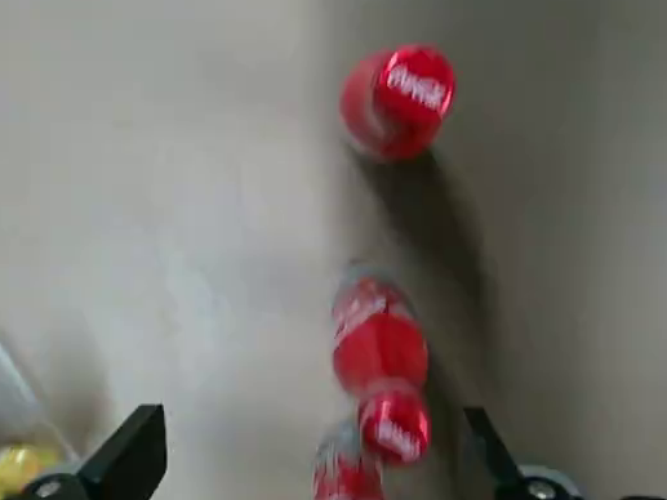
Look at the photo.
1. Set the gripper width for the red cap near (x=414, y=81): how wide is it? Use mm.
27 millimeters
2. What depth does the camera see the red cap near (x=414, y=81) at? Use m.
0.174 meters
